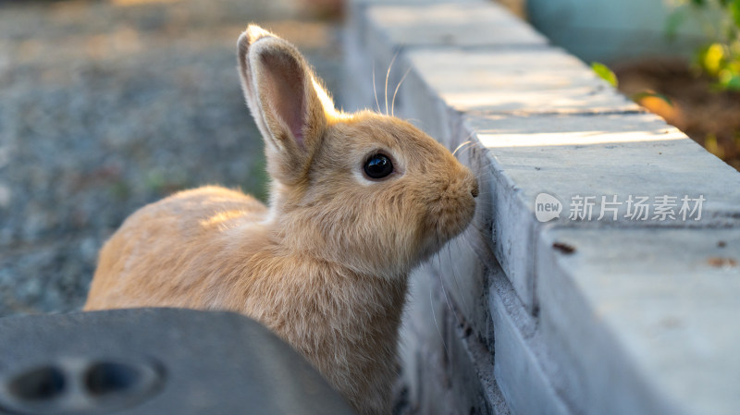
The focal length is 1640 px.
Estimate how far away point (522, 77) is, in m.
0.937
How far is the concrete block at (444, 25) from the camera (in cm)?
116.8
